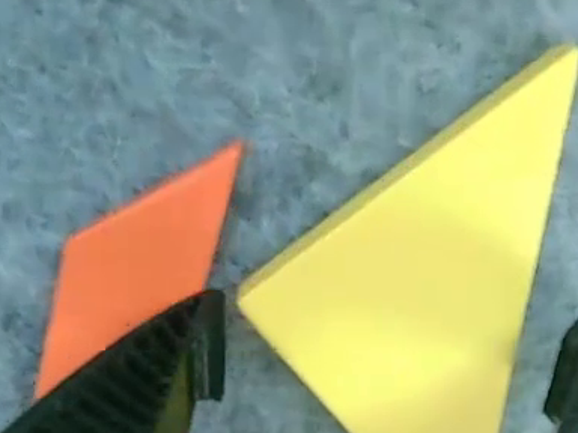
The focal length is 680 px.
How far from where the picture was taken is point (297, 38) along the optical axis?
112mm

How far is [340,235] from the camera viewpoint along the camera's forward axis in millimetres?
114

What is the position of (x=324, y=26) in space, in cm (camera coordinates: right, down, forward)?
(0.6, -3.2, 11.1)

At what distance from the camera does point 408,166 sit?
0.373ft

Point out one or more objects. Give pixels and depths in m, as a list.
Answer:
- orange parallelogram (137,266): 0.117 m
- yellow triangle (431,287): 0.116 m

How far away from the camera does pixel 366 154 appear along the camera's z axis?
4.64 inches

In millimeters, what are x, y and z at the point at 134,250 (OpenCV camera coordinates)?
(-27, 6, 116)

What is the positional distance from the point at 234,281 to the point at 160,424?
3.8 centimetres

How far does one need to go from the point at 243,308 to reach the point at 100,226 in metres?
0.028

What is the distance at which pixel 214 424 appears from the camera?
0.135m

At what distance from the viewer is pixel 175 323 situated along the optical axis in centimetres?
11.3

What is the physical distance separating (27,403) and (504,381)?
91 millimetres

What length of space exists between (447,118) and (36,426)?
79mm

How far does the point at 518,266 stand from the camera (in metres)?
0.115

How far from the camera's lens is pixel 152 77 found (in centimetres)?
11.4
